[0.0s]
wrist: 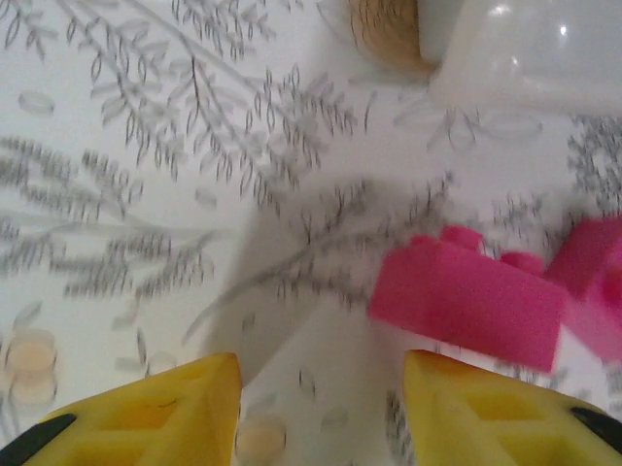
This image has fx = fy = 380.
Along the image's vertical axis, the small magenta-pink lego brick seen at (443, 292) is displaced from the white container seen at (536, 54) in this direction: down.
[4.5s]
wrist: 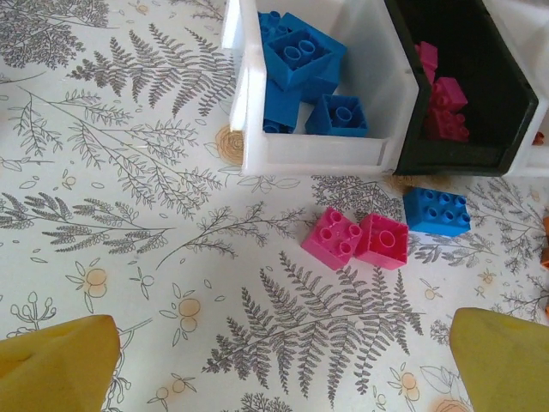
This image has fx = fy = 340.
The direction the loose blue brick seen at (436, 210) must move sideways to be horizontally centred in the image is left.
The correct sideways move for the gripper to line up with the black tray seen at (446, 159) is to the right.
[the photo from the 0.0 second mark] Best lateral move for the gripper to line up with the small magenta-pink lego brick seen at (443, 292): right.
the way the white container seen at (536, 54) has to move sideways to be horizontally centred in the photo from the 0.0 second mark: left.
